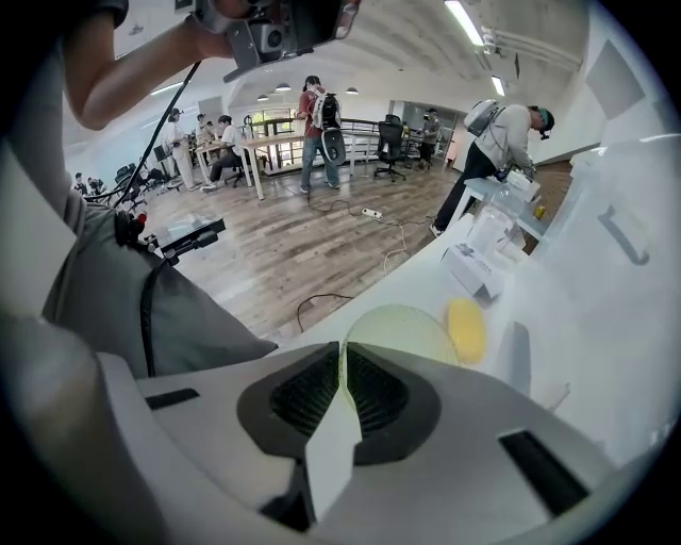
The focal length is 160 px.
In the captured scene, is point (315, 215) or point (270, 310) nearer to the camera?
point (270, 310)

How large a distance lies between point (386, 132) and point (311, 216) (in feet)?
6.695

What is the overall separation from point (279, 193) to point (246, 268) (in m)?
1.402

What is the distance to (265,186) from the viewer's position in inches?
87.54

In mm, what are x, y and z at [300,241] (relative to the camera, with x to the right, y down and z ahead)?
(-389, -263, 1436)

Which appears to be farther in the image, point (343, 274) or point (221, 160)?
point (221, 160)

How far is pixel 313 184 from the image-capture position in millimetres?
2303

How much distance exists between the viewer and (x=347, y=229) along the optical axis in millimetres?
1585

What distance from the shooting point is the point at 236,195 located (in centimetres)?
205.3

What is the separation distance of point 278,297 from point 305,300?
0.200 metres

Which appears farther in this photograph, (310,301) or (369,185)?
(369,185)

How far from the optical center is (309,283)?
1.155m

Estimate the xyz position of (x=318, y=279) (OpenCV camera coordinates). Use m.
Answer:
(-0.181, 0.072, 1.182)

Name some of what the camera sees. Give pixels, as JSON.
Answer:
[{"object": "cup", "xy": [410, 326]}]

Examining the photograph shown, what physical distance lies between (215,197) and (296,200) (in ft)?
4.721

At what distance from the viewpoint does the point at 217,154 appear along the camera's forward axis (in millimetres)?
2032

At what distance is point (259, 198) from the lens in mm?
1972

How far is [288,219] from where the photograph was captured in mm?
1644
